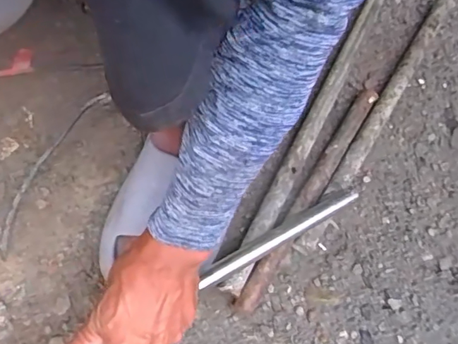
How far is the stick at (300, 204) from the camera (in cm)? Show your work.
Edge pixels: (371, 88), (241, 311)
Physical span: about 29.5 cm
Span in pixels = sqrt((371 - 241)^2 + (311 - 88)^2) = 258 px
Focal length: about 480 px
Depth = focal length * physical span / span in pixels = 480 * 29.5 / 258 = 54.9 cm
